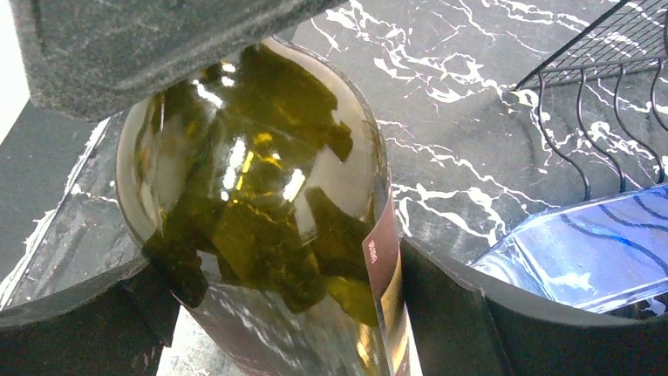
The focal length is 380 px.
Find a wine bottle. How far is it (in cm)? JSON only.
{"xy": [253, 175], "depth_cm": 8.1}
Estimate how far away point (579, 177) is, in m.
0.31
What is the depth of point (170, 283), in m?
0.11
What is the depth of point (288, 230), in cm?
8.4
